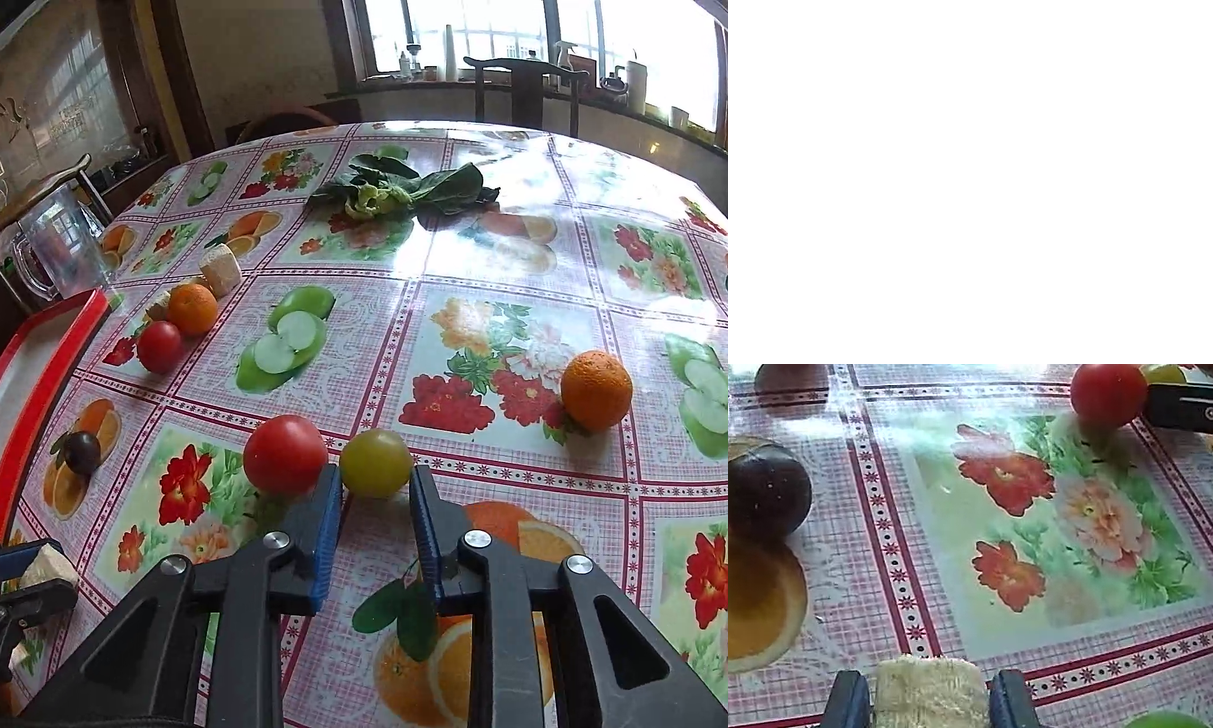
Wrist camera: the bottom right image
**Question:** is the dark plum at column 761, row 489 thinner than 0.01 metres across
**Answer:** no

